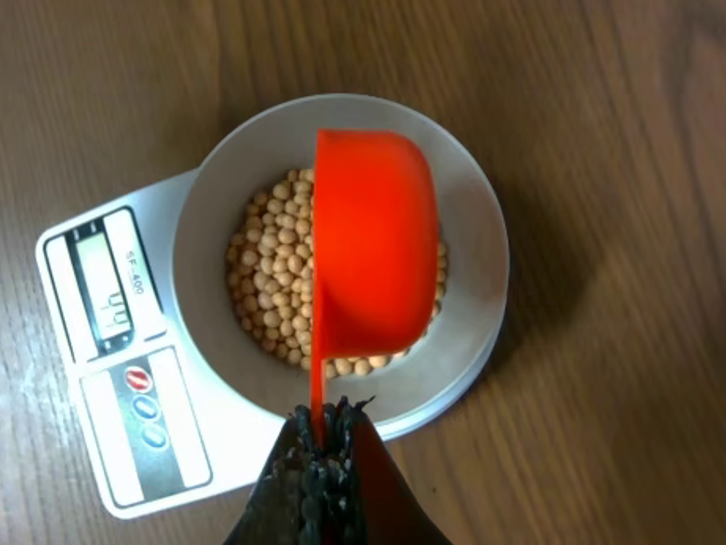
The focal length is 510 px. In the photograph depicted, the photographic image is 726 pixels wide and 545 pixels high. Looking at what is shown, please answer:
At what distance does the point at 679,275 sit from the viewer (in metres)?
0.263

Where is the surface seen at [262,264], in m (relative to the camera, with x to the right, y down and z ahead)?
(-0.042, -0.003, 0.210)

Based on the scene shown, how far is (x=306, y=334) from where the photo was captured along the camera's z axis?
212 millimetres

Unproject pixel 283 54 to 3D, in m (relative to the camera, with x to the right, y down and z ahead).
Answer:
(-0.044, -0.118, 0.274)

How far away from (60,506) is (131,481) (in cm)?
5.3

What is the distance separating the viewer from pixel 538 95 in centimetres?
27.2

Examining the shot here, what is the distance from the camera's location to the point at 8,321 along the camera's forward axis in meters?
0.261

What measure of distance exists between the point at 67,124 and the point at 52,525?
0.711ft

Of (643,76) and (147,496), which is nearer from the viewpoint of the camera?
(147,496)

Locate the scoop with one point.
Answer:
[373, 245]

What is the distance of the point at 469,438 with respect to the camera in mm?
256

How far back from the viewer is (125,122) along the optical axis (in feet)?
0.889

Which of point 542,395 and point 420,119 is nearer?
point 420,119

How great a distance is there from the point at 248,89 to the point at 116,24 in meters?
0.088

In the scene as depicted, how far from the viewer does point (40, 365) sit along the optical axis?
0.849ft

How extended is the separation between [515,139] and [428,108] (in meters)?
0.047

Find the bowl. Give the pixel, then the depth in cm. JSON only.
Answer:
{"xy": [475, 229], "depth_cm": 19.3}

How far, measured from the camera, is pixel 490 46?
0.274 metres
